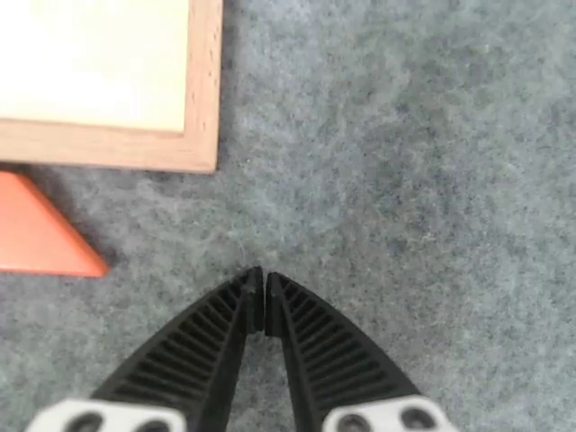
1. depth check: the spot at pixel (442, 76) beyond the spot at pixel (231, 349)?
Yes.
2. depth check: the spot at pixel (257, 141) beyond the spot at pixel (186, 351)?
Yes.
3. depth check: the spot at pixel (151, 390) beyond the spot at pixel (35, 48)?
No.
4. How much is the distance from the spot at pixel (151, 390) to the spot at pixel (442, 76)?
Roughly 0.129 m.
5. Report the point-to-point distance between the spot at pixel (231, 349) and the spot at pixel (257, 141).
I'd say 0.063 m.
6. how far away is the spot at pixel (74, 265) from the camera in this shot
Looks like 0.109 m.
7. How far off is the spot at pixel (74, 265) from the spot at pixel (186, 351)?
Straight line: 0.043 m.
